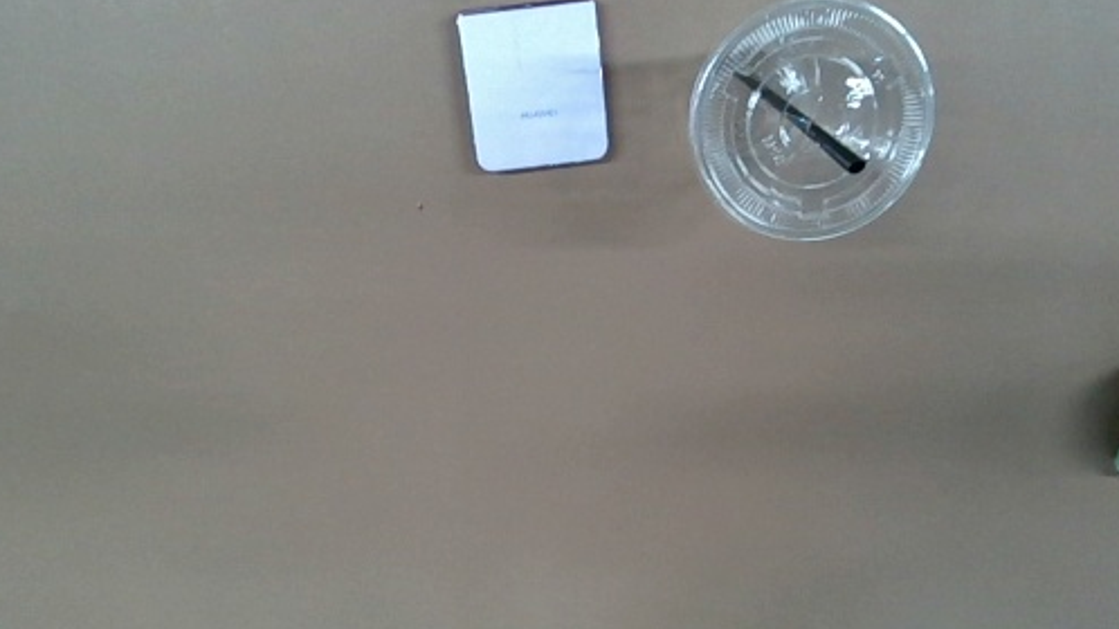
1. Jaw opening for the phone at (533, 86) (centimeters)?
7.5 centimeters
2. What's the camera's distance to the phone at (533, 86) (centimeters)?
47.4 centimeters
